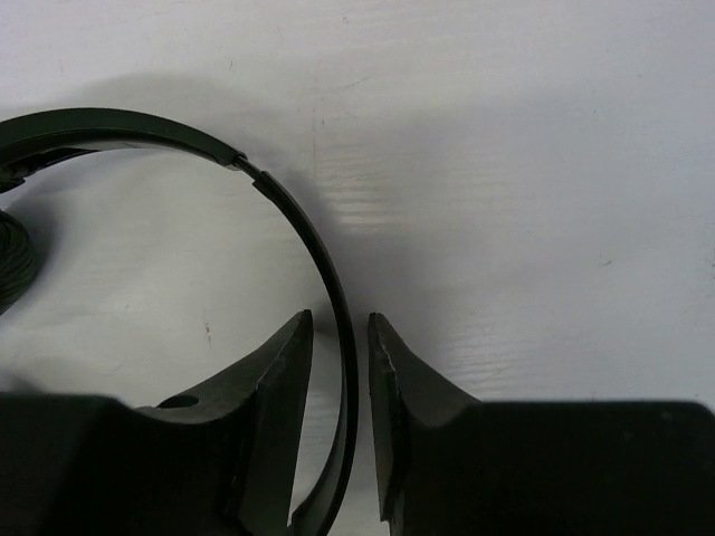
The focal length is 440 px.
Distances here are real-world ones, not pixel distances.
Query: How far would I have to move to get from point (x=593, y=139) to point (x=78, y=151) in a straight line? Tell me briefly.
Result: About 16.4 cm.
Query: Work out how far point (x=305, y=67) is from the camera's viewpoint. Answer in a sentence.
Result: I'd estimate 13.7 cm.
Query: What depth does the camera see point (x=392, y=295) at? Tell me briefly.
Result: 14.7 cm or so.
Query: Estimate the distance from the camera to point (x=593, y=139). Answer in a sentence.
Result: I'd estimate 13.1 cm.
